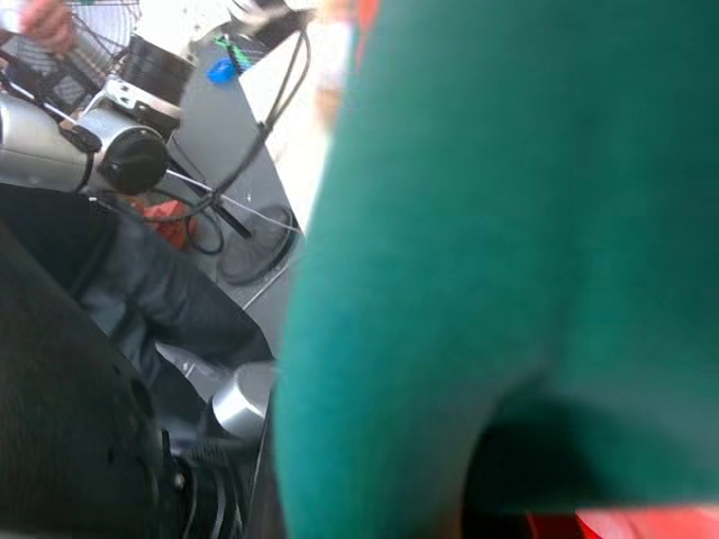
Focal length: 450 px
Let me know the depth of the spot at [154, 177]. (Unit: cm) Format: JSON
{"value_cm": 39.5}
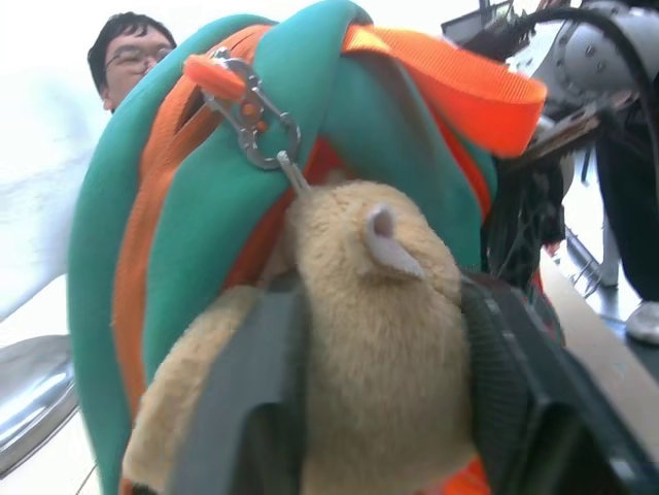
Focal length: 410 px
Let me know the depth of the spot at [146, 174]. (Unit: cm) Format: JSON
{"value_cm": 10.1}
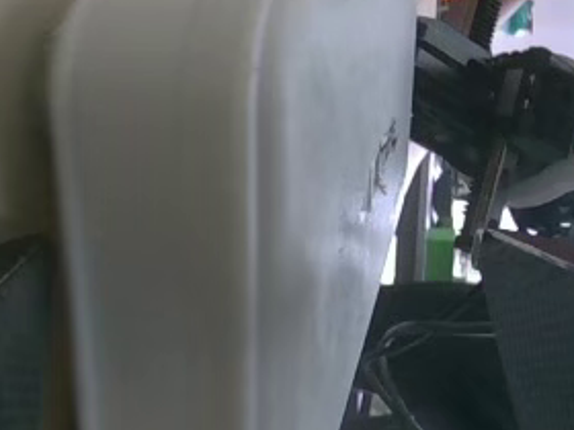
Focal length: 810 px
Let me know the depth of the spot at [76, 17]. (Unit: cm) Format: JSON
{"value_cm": 8.1}
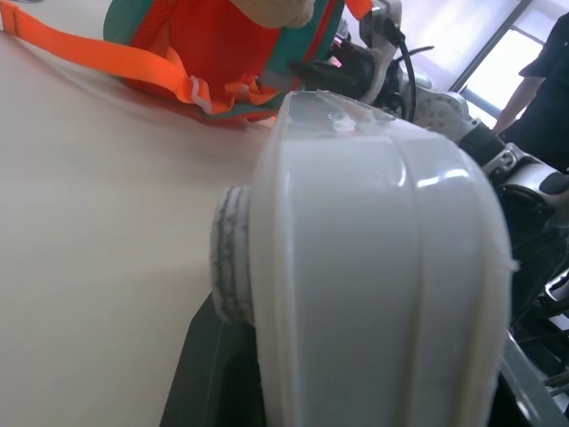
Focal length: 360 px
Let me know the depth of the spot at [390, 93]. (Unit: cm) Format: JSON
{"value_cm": 37.2}
